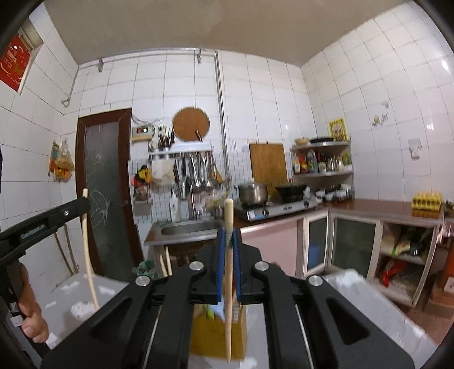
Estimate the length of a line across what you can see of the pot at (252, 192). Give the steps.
Physical span ≈ 23.3 cm
Edge pixels: (239, 195), (267, 191)
Span in pixels = √((267 - 239)² + (195 - 191)²) = 28 px
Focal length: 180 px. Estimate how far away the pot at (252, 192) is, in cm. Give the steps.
Distance = focal length · physical span / span in pixels = 180 · 23.3 / 28 = 149.8 cm
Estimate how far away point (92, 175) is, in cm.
133.9
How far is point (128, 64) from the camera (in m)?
1.380
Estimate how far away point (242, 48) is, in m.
1.695
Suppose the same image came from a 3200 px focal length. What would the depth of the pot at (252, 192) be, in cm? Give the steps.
Distance = focal length · physical span / span in pixels = 3200 · 23.3 / 28 = 2662.9 cm
